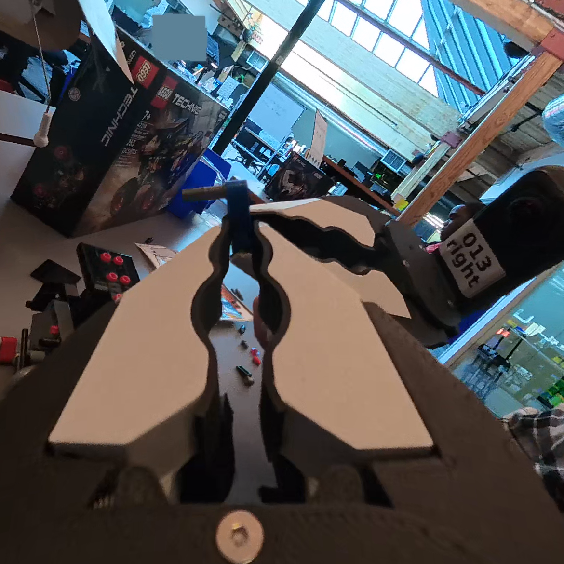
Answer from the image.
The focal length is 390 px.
<question>If I'm looking through this camera, how far away is the surface at column 511, row 23? Roughly is fine.</question>
<answer>The depth is 366 centimetres.</answer>
<question>Camera distance of the surface at column 47, row 208? Roughly is fine.</question>
<answer>Depth: 36 centimetres.</answer>
<question>Now determine: the surface at column 63, row 388 or the surface at column 269, row 183, which is farther from the camera?</question>
<answer>The surface at column 269, row 183 is the more distant one.</answer>
<question>If you stretched a string from the surface at column 312, row 446 straight to the surface at column 511, row 23, how long would it be? Roughly is fine.</question>
<answer>About 476 centimetres apart.</answer>
<question>how about the surface at column 261, row 241, is it farther than 7 centimetres from the camera</question>
<answer>yes</answer>
